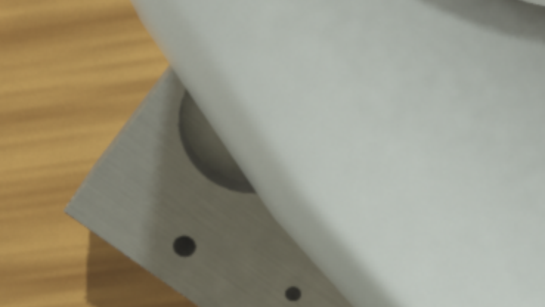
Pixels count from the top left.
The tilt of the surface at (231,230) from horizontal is 0°.
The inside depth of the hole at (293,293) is 0.5 cm.
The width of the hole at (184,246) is 0.6 cm.
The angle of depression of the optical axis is 73°.
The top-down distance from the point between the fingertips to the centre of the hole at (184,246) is 2.4 cm.
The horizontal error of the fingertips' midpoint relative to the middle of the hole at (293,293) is 2.2 cm.
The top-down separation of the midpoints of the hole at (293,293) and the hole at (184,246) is 2.9 cm.
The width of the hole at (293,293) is 0.4 cm.
